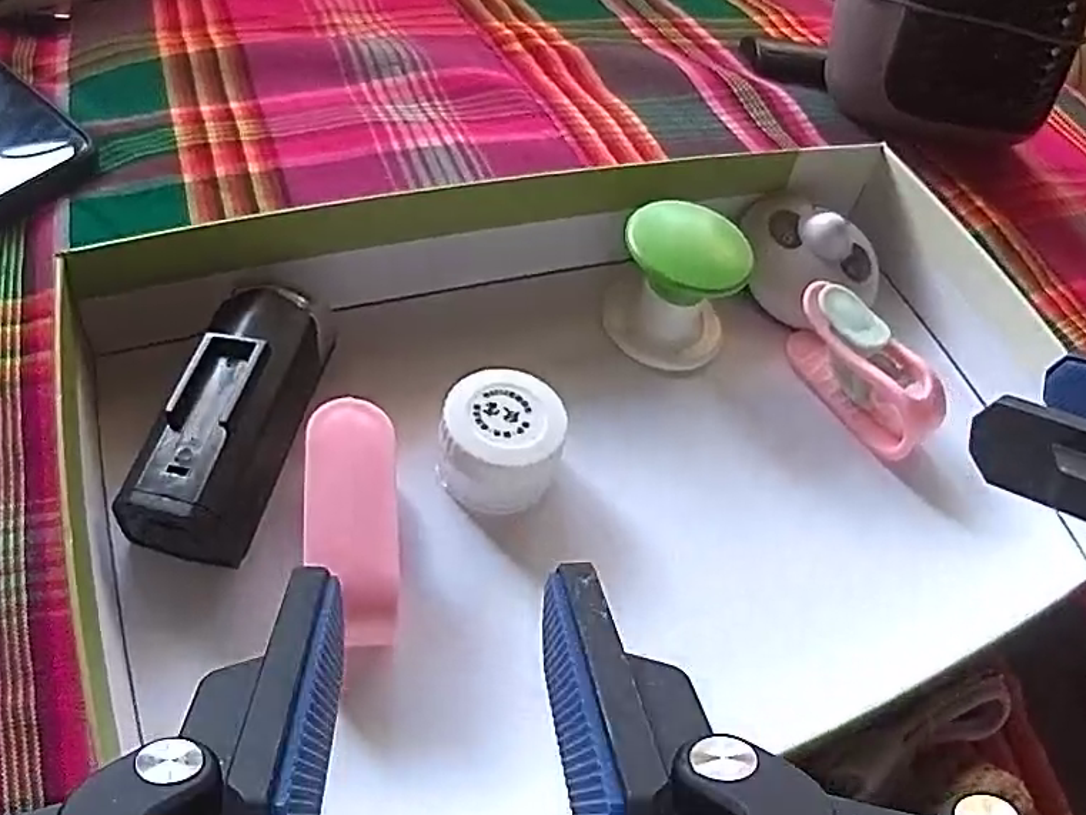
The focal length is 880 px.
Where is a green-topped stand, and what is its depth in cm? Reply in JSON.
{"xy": [681, 251], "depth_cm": 20.7}
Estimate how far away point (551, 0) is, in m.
0.367
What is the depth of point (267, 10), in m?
0.336
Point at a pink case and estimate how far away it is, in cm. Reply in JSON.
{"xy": [353, 520], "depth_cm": 16.1}
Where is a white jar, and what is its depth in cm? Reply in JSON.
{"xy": [503, 437], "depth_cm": 18.2}
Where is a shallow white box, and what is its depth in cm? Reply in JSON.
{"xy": [742, 613], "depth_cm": 17.9}
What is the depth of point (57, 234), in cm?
23.9
